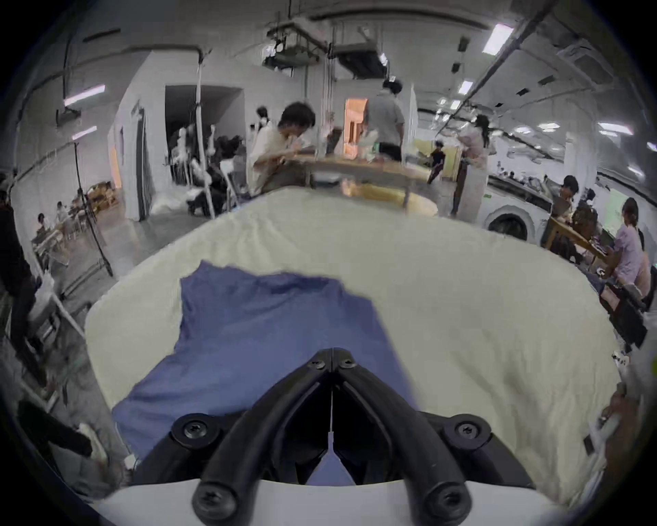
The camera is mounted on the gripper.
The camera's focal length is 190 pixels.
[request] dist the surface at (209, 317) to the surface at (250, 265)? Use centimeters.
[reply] The distance is about 15.8 centimeters.
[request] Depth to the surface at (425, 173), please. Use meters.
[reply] The camera is 0.920 meters from the surface at (425, 173).
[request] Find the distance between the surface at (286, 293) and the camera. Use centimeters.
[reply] Estimated at 34.9 centimeters.
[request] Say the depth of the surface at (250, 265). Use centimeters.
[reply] It's about 41.6 centimeters away.
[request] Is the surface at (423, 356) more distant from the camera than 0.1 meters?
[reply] yes
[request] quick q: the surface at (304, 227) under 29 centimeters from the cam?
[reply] no
